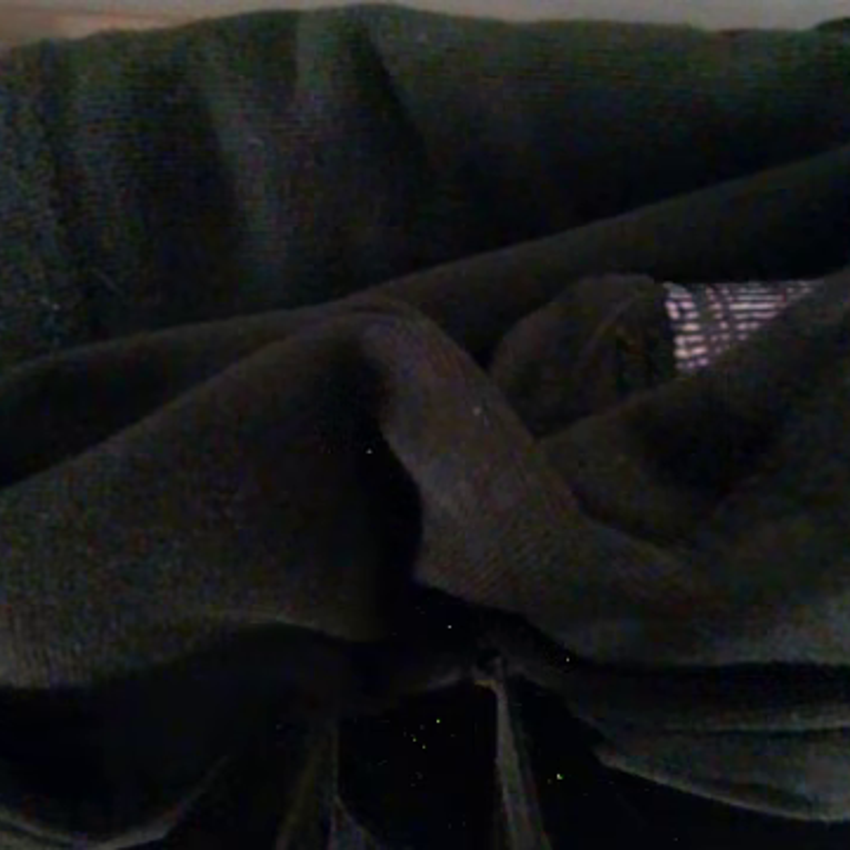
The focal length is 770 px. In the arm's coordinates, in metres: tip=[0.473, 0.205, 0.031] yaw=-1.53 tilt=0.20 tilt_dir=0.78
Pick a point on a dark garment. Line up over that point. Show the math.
Dark garment: pixel (182, 433)
Spot straight below the gripper: (381, 703)
Error right in the picture ≈ -0.016 m
Error up in the picture ≈ 0.039 m
Picture right, in the arm's axes = (cos(yaw), sin(yaw)) = (cos(-1.53), sin(-1.53)) = (0.041, -0.999)
Picture up, in the arm's axes = (-sin(yaw), cos(yaw)) = (0.999, 0.041)
Move = error right × picture right + error up × picture up = -0.016 × (0.041, -0.999) + 0.039 × (0.999, 0.041) = (0.038, 0.018) m
Goal = tip + move = (0.473, 0.205) + (0.038, 0.018) = (0.511, 0.223) m
Length of the move = √(0.038² + 0.018²) = 0.042 m
Lined up to begin with (within 0.02 m)? 0.042 ≥ 0.02, so no
